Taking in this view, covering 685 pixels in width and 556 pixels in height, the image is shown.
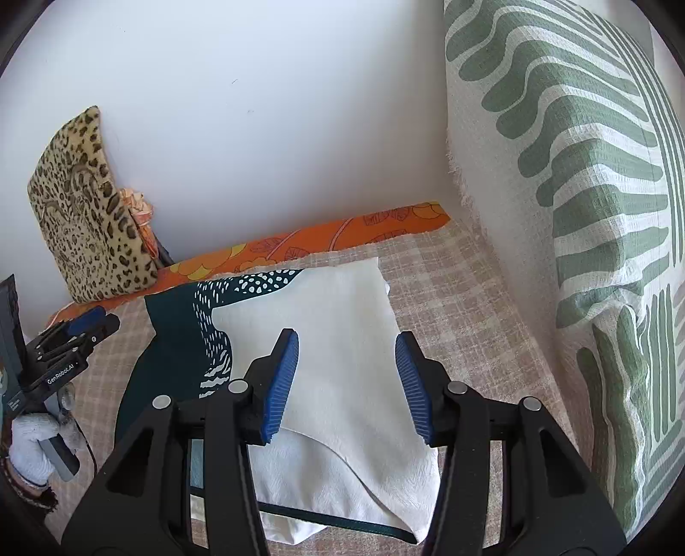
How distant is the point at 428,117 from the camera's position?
335 mm

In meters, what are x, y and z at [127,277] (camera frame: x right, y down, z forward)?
(-0.379, 0.012, 0.351)

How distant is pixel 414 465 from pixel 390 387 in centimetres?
5.4

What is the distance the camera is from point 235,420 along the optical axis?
0.061 m

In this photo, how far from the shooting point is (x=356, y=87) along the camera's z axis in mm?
304

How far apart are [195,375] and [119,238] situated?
1.021ft

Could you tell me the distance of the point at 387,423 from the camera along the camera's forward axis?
139mm

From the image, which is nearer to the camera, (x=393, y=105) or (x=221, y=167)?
(x=393, y=105)

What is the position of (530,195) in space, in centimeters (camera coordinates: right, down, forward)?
(20.8, -8.4, 23.3)

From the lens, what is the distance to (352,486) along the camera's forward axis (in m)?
0.116

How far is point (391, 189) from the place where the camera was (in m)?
0.418

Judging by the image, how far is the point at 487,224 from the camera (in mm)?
287

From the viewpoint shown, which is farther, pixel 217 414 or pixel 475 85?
pixel 475 85

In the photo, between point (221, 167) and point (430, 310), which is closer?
point (430, 310)

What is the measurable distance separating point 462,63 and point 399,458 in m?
0.392

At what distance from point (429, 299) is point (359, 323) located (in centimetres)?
9.9

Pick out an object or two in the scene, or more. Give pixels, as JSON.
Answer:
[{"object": "green-striped white cushion", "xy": [578, 193]}]

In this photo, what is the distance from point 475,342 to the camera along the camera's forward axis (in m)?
0.212
